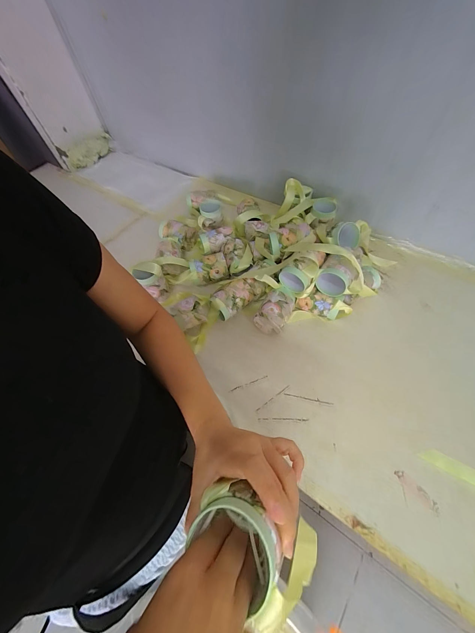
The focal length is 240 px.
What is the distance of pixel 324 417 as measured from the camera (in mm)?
489

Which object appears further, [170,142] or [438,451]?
[170,142]

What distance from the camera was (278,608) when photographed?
0.169 m

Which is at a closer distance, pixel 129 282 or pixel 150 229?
pixel 129 282

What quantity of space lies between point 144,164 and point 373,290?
1059 millimetres

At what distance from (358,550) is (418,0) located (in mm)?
1363

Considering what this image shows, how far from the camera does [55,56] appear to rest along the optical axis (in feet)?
2.832

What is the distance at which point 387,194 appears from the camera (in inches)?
27.49

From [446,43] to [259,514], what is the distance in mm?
650

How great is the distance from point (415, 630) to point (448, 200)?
1.313 m

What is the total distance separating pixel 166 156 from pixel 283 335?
0.879 m

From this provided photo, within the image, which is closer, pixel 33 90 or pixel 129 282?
pixel 129 282

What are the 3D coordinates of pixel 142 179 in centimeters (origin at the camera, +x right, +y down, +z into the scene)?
(-41.6, -60.1, 106.4)

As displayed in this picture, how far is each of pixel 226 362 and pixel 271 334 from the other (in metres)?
0.127

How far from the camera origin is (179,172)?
99.0 cm

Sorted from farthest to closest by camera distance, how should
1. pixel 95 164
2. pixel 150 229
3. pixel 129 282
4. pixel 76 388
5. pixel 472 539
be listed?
pixel 95 164 → pixel 150 229 → pixel 472 539 → pixel 129 282 → pixel 76 388

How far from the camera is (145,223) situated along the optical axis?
847 mm

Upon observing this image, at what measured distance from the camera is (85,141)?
1.008 m

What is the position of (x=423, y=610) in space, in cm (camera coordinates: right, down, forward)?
(62.0, 97.8, 80.4)

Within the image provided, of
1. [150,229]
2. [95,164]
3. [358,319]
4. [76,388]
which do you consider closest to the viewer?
[76,388]

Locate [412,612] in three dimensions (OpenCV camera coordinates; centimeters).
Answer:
(57.7, 97.7, 79.8)

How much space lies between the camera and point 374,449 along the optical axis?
45.3cm

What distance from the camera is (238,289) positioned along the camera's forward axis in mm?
584
